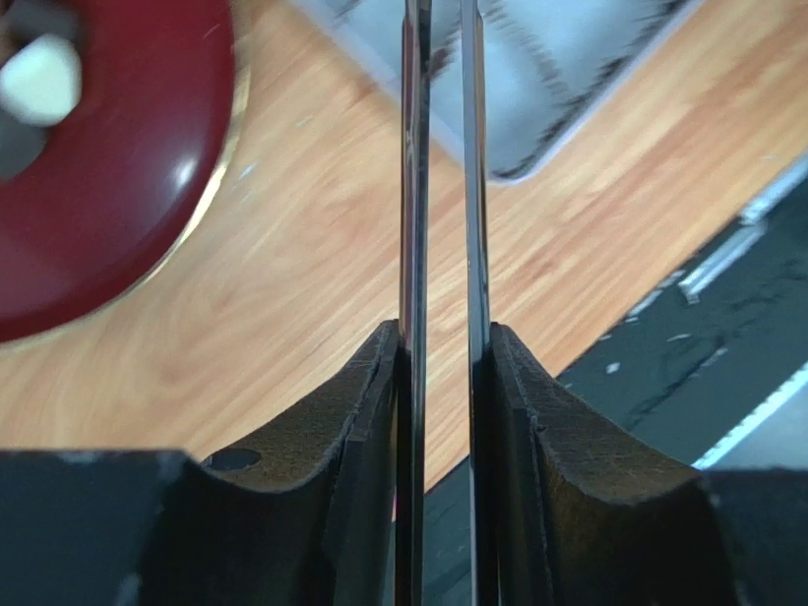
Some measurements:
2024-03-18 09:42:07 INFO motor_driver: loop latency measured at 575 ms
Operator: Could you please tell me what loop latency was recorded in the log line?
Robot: The recorded loop latency was 575 ms.
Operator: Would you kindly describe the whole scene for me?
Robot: The view looks down past two dark gripper fingers at a light wood-grain surface. A dark red round item with a pale rim sits at the upper left with a few small white and dark things on it, and a pale grey tray-like item is at the top. Beyond the edge of the wood, on the right, there is a dark area with some light strips, and the picture is rather blurry.
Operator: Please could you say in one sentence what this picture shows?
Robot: It shows a gripper's two dark fingers above a wood-grain surface that holds a round dark red item and a pale grey tray-like item.
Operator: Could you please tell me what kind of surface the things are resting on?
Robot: A light wood-grain surface.
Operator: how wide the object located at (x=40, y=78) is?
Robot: 41 mm
